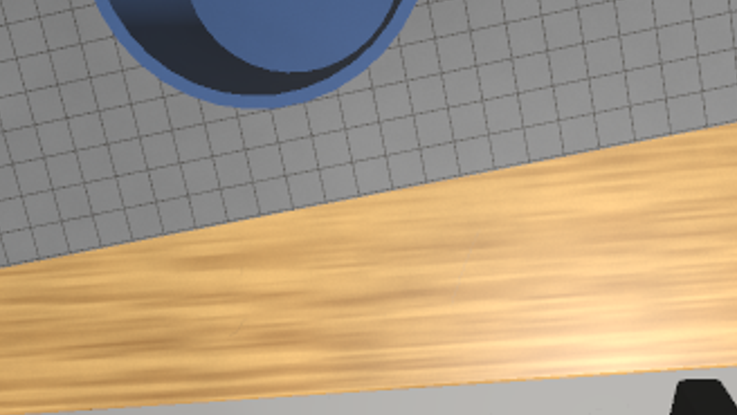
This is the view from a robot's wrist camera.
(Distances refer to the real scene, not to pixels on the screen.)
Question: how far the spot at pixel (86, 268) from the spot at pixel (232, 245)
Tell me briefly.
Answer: ~5.4 cm

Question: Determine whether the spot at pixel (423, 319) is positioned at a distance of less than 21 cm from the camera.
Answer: no

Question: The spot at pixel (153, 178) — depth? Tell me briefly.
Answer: About 29.7 cm.

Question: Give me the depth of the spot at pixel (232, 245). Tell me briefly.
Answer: Around 30.4 cm.

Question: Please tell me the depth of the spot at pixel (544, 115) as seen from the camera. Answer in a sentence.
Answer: That's 29.3 cm.

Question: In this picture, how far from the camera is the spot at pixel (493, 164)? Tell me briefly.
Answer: Around 29.7 cm.

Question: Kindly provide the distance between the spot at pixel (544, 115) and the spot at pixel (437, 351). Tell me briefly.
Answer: Looks like 9.2 cm.

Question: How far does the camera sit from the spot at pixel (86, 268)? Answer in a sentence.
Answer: I'd say 30.6 cm.

